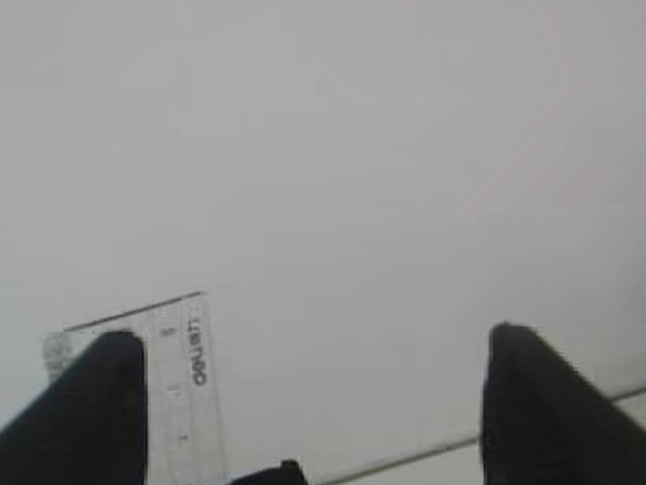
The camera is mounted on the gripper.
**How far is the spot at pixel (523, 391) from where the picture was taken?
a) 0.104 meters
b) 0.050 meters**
a

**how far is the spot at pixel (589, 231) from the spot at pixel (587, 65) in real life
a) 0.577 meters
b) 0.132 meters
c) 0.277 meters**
b

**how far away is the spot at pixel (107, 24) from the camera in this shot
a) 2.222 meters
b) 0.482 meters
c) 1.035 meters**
b

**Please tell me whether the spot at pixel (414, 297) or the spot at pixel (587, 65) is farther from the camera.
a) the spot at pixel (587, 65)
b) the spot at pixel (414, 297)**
a

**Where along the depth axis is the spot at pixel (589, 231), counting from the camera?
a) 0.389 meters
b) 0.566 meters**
a

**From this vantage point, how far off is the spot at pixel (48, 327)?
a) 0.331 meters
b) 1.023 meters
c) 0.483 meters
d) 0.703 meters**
a

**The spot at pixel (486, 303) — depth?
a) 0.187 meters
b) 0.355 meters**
b

